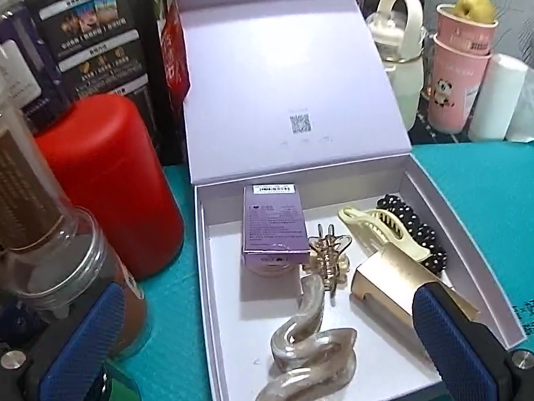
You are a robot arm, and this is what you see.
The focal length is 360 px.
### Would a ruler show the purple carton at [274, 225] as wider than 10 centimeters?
no

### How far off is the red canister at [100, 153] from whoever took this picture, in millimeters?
The red canister at [100, 153] sits about 240 millimeters away.

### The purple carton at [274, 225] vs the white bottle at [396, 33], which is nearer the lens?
That's the purple carton.

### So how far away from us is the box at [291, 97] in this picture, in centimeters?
36.1 centimeters or so.

